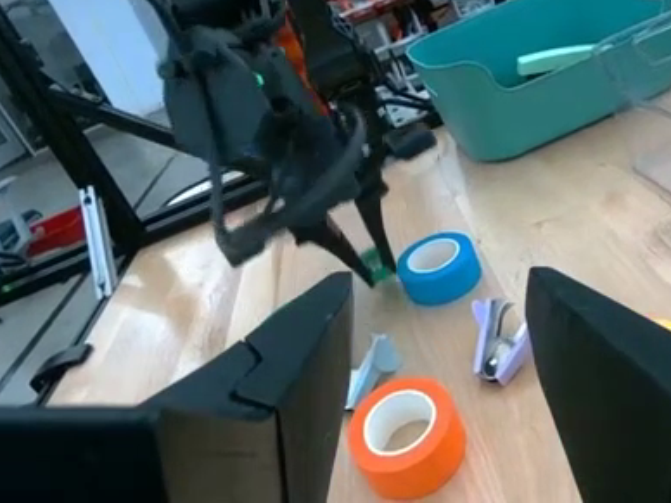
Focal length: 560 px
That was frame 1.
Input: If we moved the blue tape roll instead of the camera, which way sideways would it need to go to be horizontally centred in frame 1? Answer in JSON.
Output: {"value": "left"}
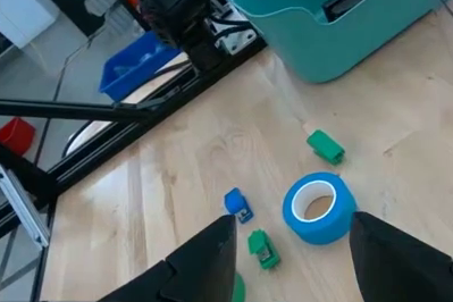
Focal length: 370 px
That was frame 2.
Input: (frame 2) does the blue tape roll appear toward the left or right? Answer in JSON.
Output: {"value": "right"}
